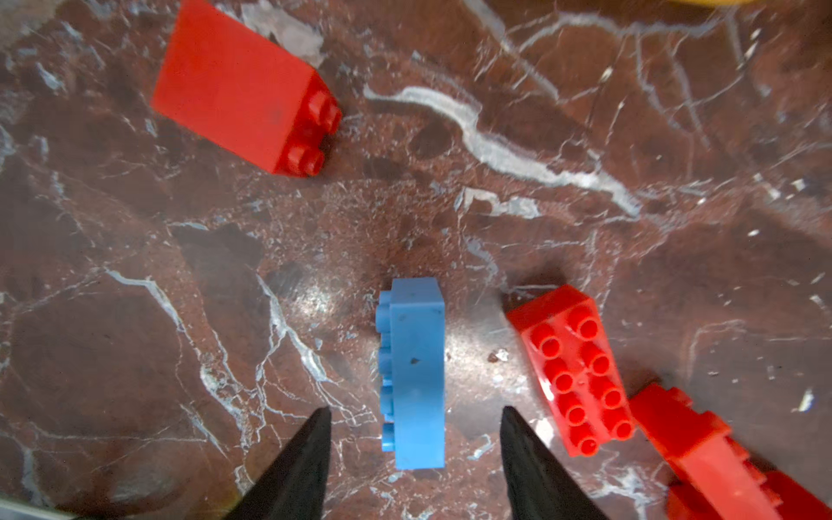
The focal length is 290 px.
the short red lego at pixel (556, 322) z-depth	117 mm
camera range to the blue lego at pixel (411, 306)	99 mm
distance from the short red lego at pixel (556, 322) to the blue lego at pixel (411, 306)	61 mm
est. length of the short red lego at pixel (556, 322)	66 mm
